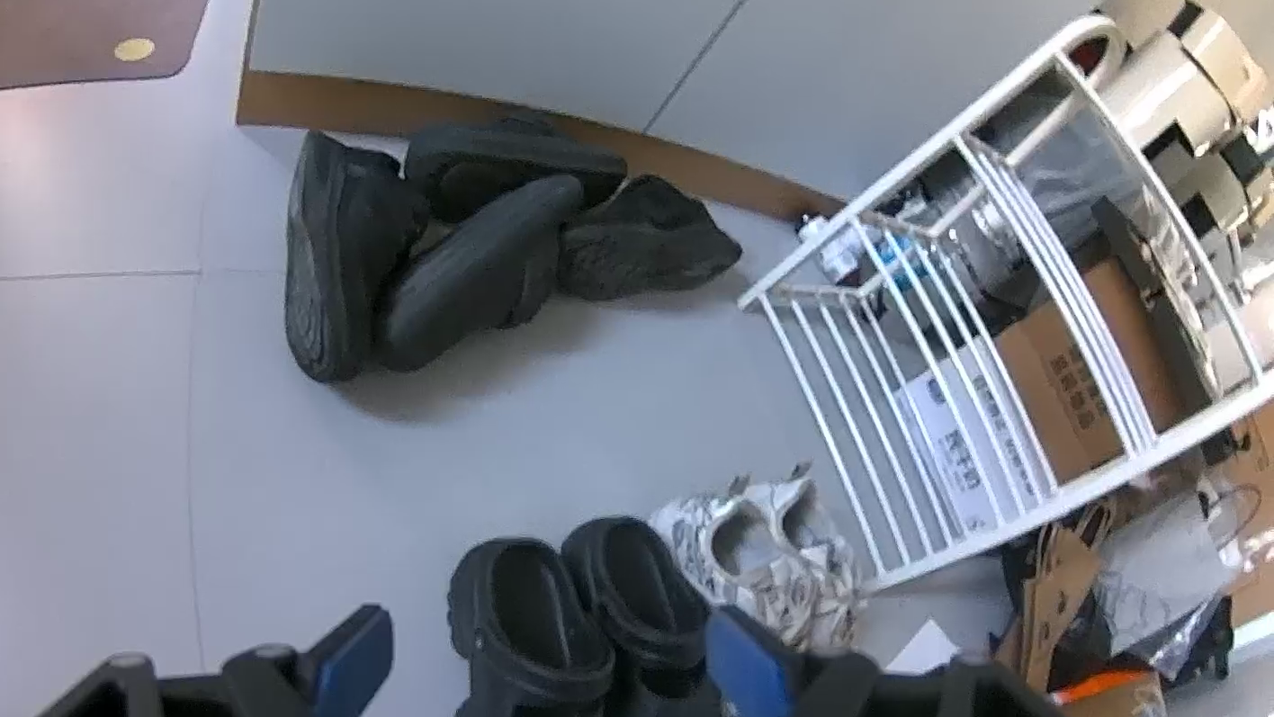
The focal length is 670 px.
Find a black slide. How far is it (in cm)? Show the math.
Location: (542, 664)
Opposite edges: (470, 669), (613, 666)
Size in pixels = sqrt((613 - 470)^2 + (669 - 666)^2) = 143 px
Physical size ≈ 10.5 cm
Depth = focal length * physical size / size in pixels = 670 * 10.5 / 143 = 49.2 cm
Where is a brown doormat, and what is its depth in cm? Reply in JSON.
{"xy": [102, 18], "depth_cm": 60.7}
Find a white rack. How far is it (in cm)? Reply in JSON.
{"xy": [841, 355], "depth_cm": 91.2}
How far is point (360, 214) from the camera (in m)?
0.528
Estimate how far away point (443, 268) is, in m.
0.543
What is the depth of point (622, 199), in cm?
71.6
